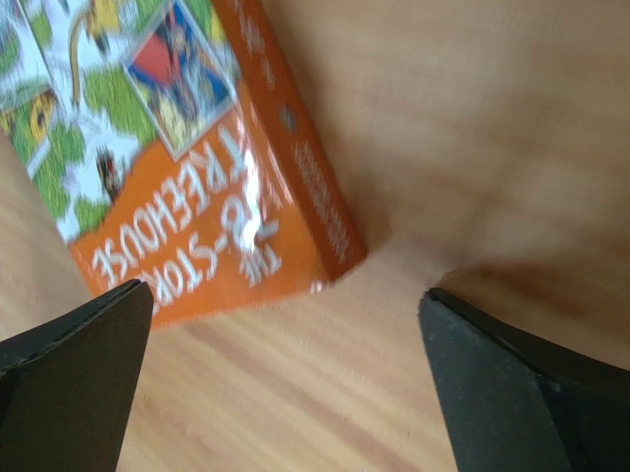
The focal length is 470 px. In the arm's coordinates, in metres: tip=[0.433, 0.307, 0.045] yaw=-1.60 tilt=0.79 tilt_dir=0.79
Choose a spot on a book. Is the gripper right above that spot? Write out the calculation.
Book: at (160, 144)
Going straight down, the gripper lands at: (295, 290)
Gap right in the picture: about -0.055 m
Gap up in the picture: about 0.042 m
Picture right, in the arm's axes = (cos(yaw), sin(yaw)) = (cos(-1.60), sin(-1.60)) = (-0.029, -1.000)
Picture up, in the arm's axes = (-sin(yaw), cos(yaw)) = (1.000, -0.029)
Move = gap right * picture right + gap up * picture up = -0.055 * (-0.029, -1.000) + 0.042 * (1.000, -0.029) = (0.044, 0.054) m
Target = tip + move = (0.433, 0.307) + (0.044, 0.054) = (0.477, 0.361) m
Distance to move = sqrt(0.044^2 + 0.054^2) = 0.070 m
Lined up (within 0.02 m)? 0.070 >= 0.02, so no
